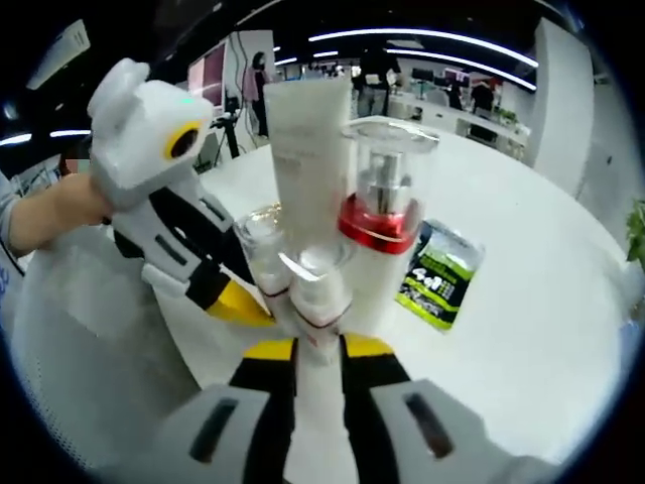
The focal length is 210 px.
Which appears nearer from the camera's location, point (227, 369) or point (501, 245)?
point (227, 369)

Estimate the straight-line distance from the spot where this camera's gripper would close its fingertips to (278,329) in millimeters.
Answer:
79

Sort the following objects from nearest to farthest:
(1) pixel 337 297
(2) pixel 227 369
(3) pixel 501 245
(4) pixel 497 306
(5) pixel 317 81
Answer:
(5) pixel 317 81
(1) pixel 337 297
(2) pixel 227 369
(4) pixel 497 306
(3) pixel 501 245

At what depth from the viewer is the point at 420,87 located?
334.8 centimetres

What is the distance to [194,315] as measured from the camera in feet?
0.628

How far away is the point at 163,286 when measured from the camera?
0.316ft

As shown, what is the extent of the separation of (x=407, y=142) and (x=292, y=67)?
18.060ft

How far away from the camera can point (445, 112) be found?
1.583m

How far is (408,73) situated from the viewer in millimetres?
3288

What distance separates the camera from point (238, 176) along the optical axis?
441mm

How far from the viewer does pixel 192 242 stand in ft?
0.490

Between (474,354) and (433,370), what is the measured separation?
4.8 centimetres

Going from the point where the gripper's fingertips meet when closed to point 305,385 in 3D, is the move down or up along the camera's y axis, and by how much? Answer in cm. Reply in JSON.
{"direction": "down", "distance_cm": 6.3}

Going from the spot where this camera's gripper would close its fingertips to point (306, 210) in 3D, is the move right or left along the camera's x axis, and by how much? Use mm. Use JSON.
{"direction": "left", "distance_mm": 19}

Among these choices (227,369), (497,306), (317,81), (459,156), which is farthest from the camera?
(459,156)

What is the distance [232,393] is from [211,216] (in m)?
0.128

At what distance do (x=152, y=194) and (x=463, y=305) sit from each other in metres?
0.294

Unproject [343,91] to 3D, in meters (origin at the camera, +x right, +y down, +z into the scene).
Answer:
(0.009, -0.060, 0.070)

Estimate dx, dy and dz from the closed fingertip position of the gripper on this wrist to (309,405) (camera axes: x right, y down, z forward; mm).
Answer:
(-20, 75, 1)

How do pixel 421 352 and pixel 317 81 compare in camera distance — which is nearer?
pixel 317 81

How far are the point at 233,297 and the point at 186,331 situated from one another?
0.385 ft

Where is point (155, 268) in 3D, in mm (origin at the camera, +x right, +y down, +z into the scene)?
(-93, 16, 92)

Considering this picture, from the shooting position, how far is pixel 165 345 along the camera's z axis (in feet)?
0.536

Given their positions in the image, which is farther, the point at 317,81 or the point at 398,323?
the point at 398,323

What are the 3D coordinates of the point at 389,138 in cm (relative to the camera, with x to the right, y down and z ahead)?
(2.6, -3.8, 7.0)

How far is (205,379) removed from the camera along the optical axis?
0.458ft

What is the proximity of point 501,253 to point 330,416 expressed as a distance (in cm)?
30.3
